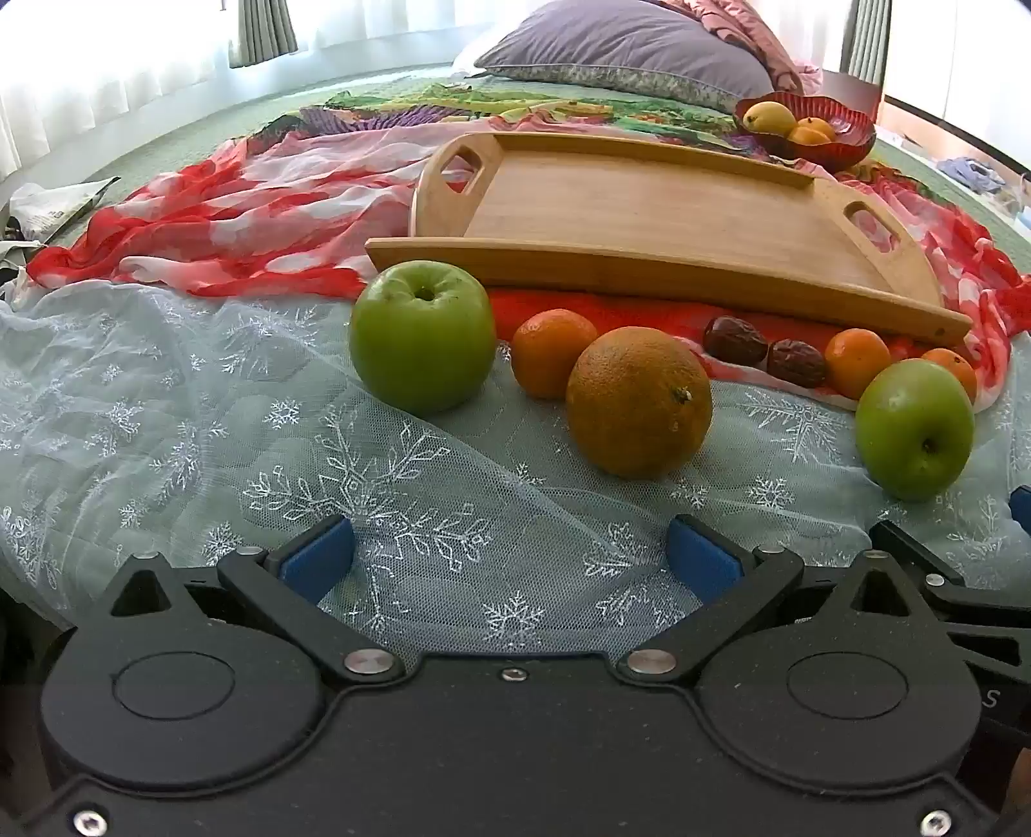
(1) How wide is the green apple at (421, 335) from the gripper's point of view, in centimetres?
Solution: 5.4 cm
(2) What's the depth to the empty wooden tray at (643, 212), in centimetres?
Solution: 31.0 cm
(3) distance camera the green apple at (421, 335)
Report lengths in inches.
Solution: 6.3 in
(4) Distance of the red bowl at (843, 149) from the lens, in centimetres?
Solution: 44.3 cm
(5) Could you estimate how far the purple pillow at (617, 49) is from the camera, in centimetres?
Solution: 79.4 cm
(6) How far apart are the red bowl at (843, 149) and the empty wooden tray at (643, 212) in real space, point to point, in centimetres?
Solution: 40.8 cm
